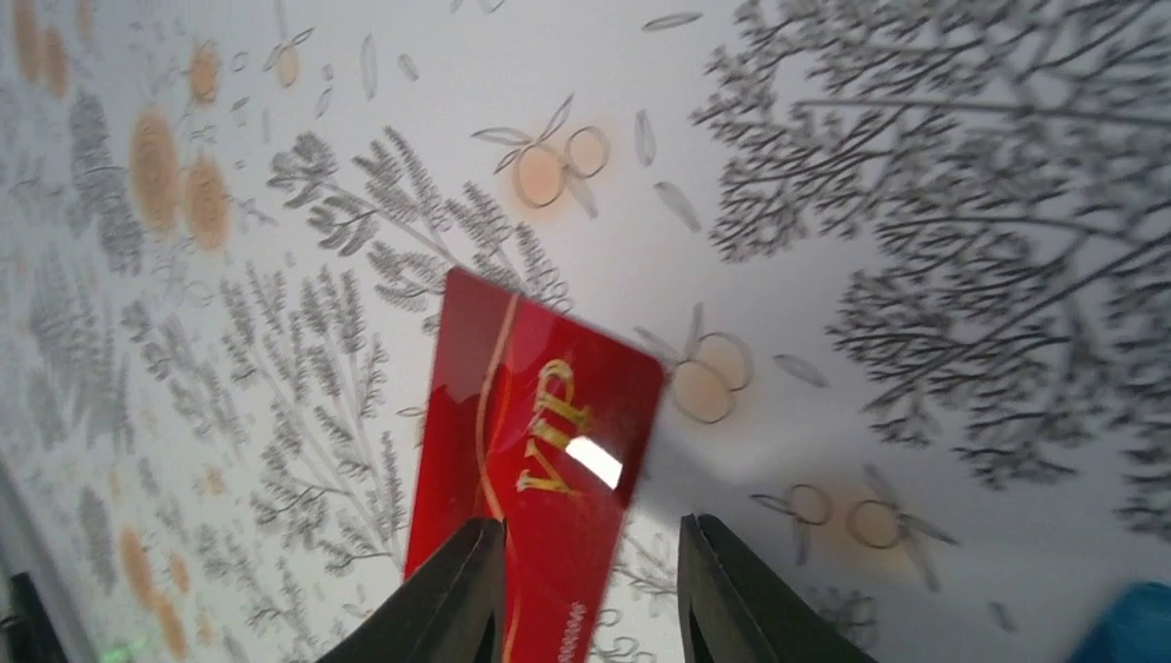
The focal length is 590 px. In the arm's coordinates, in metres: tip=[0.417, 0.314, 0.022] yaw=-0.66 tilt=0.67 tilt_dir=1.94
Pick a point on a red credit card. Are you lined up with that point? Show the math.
Red credit card: at (547, 392)
Where the gripper would land if lowered straight down: (635, 523)
Gap right in the picture ≈ -0.019 m
Gap up in the picture ≈ 0.022 m
Picture right, in the arm's axes = (cos(yaw), sin(yaw)) = (cos(-0.66), sin(-0.66)) = (0.790, -0.613)
Picture up, in the arm's axes = (-sin(yaw), cos(yaw)) = (0.613, 0.790)
Move = gap right · picture right + gap up · picture up = -0.019 · (0.790, -0.613) + 0.022 · (0.613, 0.790) = (-0.002, 0.029) m
New position = tip + move = (0.417, 0.314) + (-0.002, 0.029) = (0.415, 0.343) m
Distance to move = √((-0.002)² + 0.029²) = 0.029 m
Lined up (within 0.02 m)? 0.029 ≥ 0.02, so no
